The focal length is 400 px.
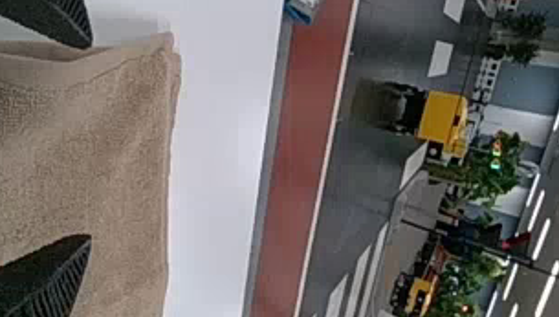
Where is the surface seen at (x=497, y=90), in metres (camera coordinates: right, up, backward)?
(7.542, 2.378, -14.335)

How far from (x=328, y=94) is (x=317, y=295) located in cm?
227.5

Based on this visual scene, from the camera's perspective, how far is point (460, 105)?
14.286ft

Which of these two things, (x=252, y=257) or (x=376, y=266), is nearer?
(x=252, y=257)

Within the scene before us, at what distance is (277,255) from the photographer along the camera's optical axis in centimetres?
289.7

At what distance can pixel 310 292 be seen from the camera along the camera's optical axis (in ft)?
12.866

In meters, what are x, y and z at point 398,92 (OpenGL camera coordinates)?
(1.398, 0.788, -4.813)

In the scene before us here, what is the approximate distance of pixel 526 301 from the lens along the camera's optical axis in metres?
9.171

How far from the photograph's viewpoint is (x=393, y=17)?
12.417 feet

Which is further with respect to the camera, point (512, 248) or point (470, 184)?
point (470, 184)

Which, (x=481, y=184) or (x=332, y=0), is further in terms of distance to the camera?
(x=481, y=184)

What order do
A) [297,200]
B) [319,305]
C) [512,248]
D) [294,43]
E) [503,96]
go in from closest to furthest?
[294,43] → [297,200] → [319,305] → [512,248] → [503,96]

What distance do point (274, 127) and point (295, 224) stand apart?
1.023 m

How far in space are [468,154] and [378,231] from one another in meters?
4.200

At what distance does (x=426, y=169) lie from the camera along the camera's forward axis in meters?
8.491

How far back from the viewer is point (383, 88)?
13.825 ft

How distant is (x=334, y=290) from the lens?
4.755 meters

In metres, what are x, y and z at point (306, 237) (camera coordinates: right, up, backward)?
(0.217, -0.652, -3.359)

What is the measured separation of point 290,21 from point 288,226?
1.477 m

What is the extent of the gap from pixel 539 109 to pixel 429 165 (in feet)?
26.154

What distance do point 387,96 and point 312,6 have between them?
2.706m

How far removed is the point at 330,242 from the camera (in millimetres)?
4046

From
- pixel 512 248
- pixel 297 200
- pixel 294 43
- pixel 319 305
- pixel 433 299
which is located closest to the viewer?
pixel 294 43
